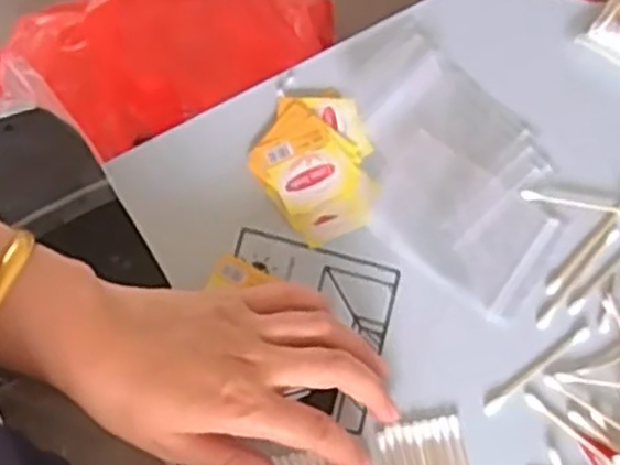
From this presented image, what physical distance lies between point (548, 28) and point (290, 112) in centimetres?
16.4

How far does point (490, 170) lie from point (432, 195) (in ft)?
0.132

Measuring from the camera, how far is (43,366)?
14.77 inches

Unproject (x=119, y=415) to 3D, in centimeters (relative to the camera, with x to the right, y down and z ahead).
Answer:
(-8.8, 8.4, 38.9)

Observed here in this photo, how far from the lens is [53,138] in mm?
471

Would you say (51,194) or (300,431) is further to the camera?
(51,194)

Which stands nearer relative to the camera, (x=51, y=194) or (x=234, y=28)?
(x=51, y=194)

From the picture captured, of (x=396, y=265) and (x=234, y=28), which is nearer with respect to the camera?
(x=396, y=265)

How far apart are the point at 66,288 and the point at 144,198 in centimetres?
9.8

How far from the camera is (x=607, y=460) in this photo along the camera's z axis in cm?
44.9

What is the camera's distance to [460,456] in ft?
1.463

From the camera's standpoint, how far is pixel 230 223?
471 mm

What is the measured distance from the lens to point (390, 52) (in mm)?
509

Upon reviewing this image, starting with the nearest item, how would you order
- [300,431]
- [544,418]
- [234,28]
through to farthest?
1. [300,431]
2. [544,418]
3. [234,28]

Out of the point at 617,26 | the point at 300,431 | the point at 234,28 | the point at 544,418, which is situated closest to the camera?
the point at 300,431

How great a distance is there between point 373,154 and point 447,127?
47 mm

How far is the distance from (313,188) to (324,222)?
0.063ft

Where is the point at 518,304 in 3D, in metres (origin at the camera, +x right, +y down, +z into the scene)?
(0.114, 0.040, 0.474)

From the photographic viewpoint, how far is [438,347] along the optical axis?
0.464m

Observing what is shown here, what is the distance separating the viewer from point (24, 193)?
0.462 metres

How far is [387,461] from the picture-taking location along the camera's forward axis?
0.444 metres

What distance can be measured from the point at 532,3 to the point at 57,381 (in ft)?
1.143

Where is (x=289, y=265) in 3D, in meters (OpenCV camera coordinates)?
(-0.012, 0.018, 0.473)
